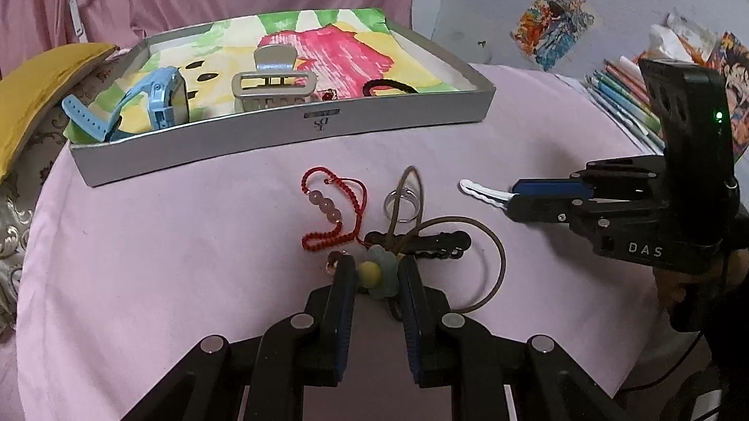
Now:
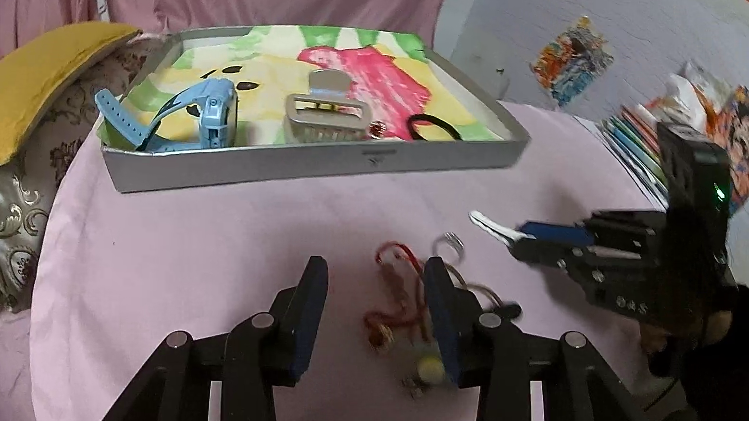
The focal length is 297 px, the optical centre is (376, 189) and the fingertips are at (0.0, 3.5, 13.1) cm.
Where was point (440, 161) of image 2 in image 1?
[394, 119]
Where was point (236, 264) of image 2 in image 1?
[195, 238]
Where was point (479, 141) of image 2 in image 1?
[434, 93]
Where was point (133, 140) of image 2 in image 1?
[97, 136]
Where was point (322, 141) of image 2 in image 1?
[264, 109]
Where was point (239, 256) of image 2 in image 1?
[199, 229]
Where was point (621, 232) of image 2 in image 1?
[621, 179]
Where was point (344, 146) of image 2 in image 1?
[284, 110]
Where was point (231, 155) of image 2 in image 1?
[177, 133]
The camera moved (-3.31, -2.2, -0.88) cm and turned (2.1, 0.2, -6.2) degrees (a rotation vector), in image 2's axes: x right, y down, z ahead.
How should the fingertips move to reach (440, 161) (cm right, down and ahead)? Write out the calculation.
Match in image 1: (394, 119)
Lens distortion: small
Corrected for the turn = (394, 119) rotated by (-2.1, -0.2, 6.2) degrees = (400, 133)
Parallax in x = 400 - 440 = -40 px
Pixels from centre = 400 - 376 = 24 px
Depth = (focal length · move right - pixels from centre · move ahead) / parallax = (297 · (-3.31) - 24 · (-0.88)) / (-40) = (-983.07 - (-21.12)) / (-40) = -961.95 / (-40) = 24.0 cm
Right of the camera = (x - centre x) · depth / focal length = (440 - 376) · 24.0 / 297 = 5.2 cm
Down from the camera = (y - centre y) · depth / focal length = (161 - 189) · 24.0 / 297 = -2.3 cm
Offset = (right, down, depth) - fingertips = (5.2, -2.3, 24.0) - (0.0, 3.5, 13.1) = (5.2, -5.8, 10.9) cm
Between the fingers? no
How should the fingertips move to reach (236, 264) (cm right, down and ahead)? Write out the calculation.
Match in image 1: (195, 238)
Lens distortion: too large to triangulate
Depth ≈ 15.2 cm
Right of the camera ≈ -7.9 cm
Down from the camera ≈ 4.3 cm
Offset = (right, down, depth) - fingertips = (-7.9, 4.3, 15.2) - (0.0, 3.5, 13.1) = (-7.9, 0.8, 2.1) cm
Between the fingers? no
